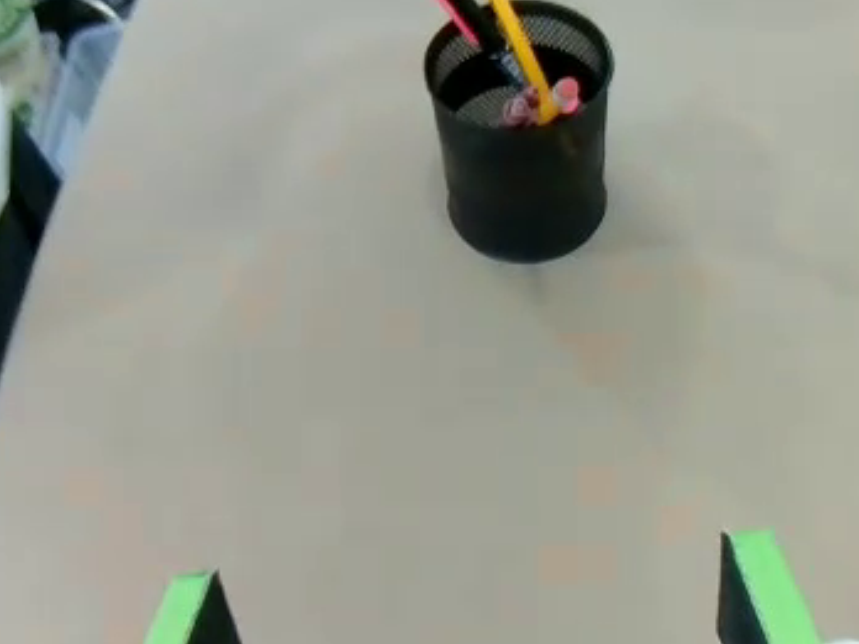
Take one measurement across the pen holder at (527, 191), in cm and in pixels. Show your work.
True span: about 7.2 cm
Edge pixels: (438, 132), (603, 132)
Span in the image = 603 - 438 = 165 px
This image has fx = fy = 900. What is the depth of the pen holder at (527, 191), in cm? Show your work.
Distance = focal length * true span / span in the image = 900 * 7.2 / 165 = 39.3 cm
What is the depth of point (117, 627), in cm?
37.3
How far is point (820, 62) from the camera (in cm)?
49.4
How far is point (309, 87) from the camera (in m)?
0.52
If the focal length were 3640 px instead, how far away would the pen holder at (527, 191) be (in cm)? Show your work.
Distance = focal length * true span / span in the image = 3640 * 7.2 / 165 = 158.8 cm
